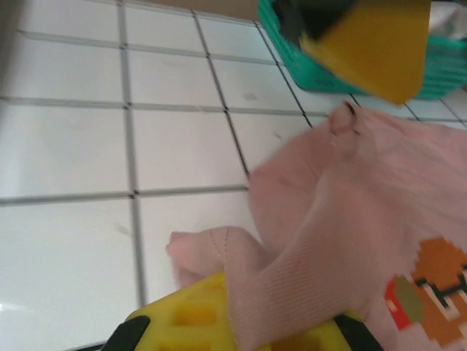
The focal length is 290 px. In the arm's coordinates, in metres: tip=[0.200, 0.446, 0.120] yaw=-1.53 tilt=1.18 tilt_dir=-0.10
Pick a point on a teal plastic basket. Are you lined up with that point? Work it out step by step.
Teal plastic basket: pixel (446, 55)
Going straight down, the gripper lands at: (186, 346)
Error right in the image ≈ 0.286 m
Error up in the image ≈ 0.318 m
Image right, in the arm's axes = (cos(yaw), sin(yaw)) = (cos(-1.53), sin(-1.53)) = (0.041, -0.999)
Image up, in the arm's axes = (-sin(yaw), cos(yaw)) = (0.999, 0.041)
Move = error right × image right + error up × image up = 0.286 × (0.041, -0.999) + 0.318 × (0.999, 0.041) = (0.329, -0.273) m
New position = tip + move = (0.200, 0.446) + (0.329, -0.273) = (0.529, 0.173) m
Length of the move = √(0.329² + (-0.273)²) = 0.428 m
Lined up (within 0.02 m)? 0.428 ≥ 0.02, so no
